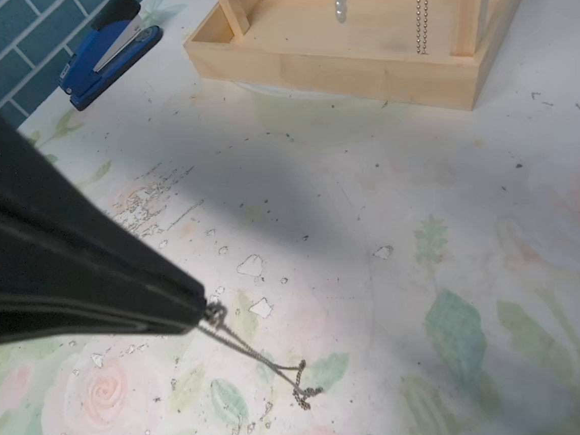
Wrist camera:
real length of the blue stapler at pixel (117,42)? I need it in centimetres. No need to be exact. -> approx. 14 centimeters
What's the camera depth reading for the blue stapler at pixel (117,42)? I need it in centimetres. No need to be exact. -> approx. 46 centimeters
